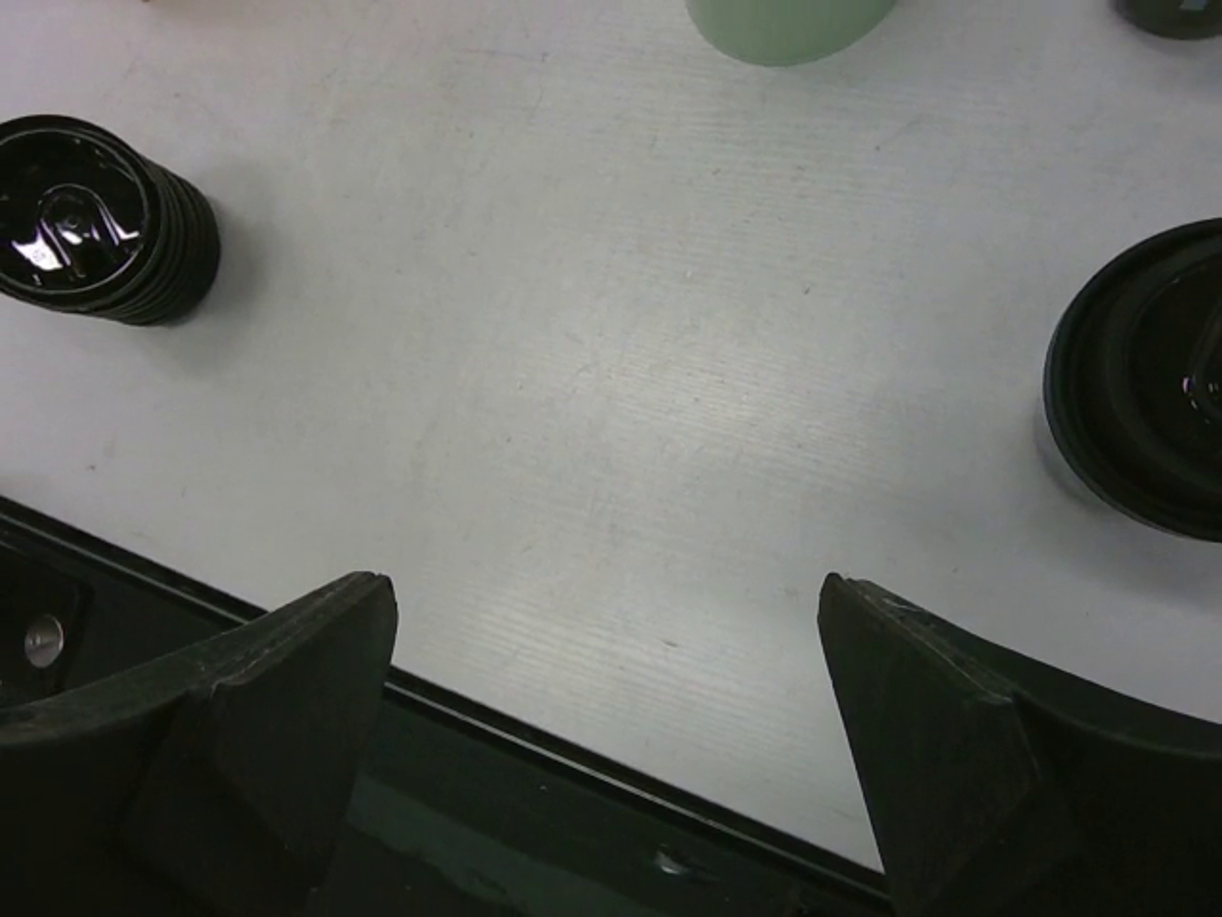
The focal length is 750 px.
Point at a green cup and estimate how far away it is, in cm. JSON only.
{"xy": [774, 33], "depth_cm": 32.3}
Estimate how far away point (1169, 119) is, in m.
0.292
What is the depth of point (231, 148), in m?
0.438
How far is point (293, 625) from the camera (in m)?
0.107
